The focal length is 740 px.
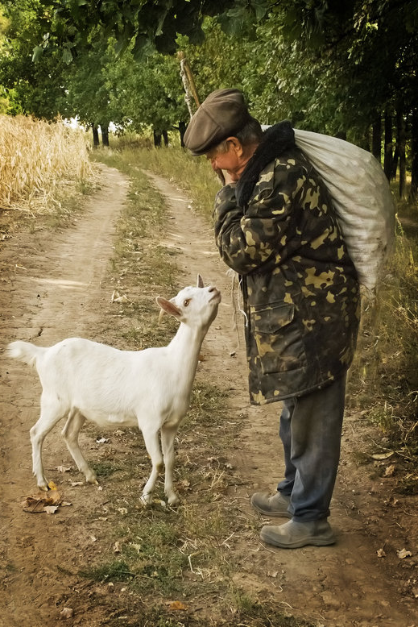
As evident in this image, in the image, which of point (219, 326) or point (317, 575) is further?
point (219, 326)

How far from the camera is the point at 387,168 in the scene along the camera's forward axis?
17.7 meters

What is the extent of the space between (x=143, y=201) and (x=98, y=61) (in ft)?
77.8

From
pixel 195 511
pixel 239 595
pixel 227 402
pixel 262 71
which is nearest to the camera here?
pixel 239 595

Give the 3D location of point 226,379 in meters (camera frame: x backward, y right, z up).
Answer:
(-6.64, 0.16, -0.59)

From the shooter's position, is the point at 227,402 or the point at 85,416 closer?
the point at 85,416

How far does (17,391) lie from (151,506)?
202cm

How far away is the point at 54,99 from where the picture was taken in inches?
1380

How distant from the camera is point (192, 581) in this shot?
372cm

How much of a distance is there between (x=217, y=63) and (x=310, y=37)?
530 inches

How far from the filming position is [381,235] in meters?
3.74

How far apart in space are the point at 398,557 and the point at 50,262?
23.4ft

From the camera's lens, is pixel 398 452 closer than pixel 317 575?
No

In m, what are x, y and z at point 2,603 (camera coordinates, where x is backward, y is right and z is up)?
(-3.41, -0.96, -1.34)

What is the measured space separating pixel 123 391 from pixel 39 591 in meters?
1.19

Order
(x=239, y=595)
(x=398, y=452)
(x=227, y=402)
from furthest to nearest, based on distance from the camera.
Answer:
1. (x=227, y=402)
2. (x=398, y=452)
3. (x=239, y=595)

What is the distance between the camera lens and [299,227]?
3581 millimetres

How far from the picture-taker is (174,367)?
4.26m

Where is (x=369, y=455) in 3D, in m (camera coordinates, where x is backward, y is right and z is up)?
(-5.19, 1.13, -1.00)

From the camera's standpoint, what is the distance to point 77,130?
1976 centimetres

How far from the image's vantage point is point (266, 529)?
4.15 metres

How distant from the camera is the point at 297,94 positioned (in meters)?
11.2

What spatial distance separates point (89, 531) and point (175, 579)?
63 centimetres
